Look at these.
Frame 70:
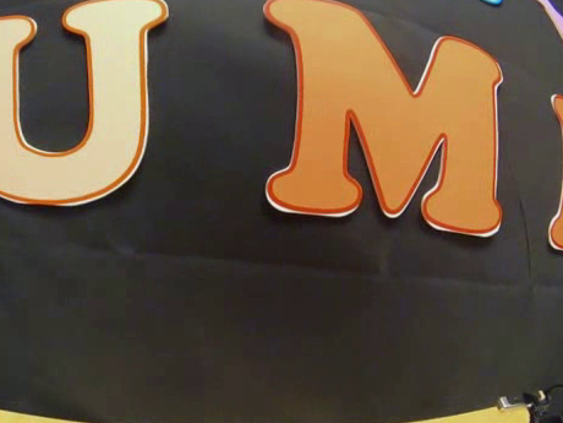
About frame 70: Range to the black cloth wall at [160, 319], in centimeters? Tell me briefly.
46.5 centimeters from the camera.

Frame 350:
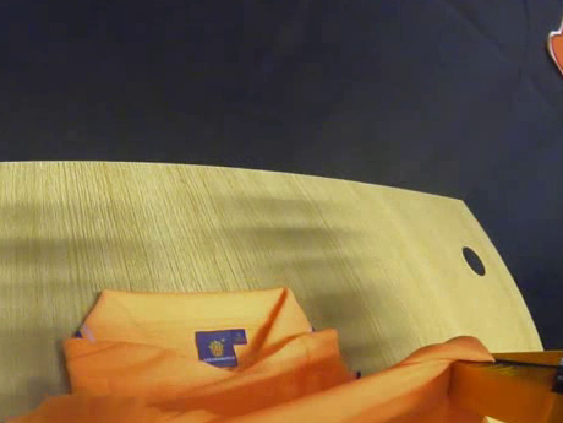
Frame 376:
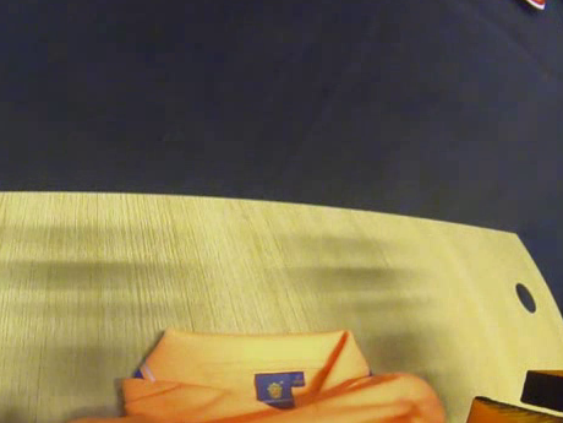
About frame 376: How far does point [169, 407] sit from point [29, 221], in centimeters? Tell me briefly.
Just about 21.6 centimeters.

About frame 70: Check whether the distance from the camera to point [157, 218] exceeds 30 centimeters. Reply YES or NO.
YES

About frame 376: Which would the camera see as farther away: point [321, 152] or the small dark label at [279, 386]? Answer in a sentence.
It would be point [321, 152].

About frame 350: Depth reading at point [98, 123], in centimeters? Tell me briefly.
29.3 centimeters from the camera.

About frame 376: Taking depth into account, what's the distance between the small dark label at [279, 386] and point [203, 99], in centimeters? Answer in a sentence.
My estimate is 23.4 centimeters.

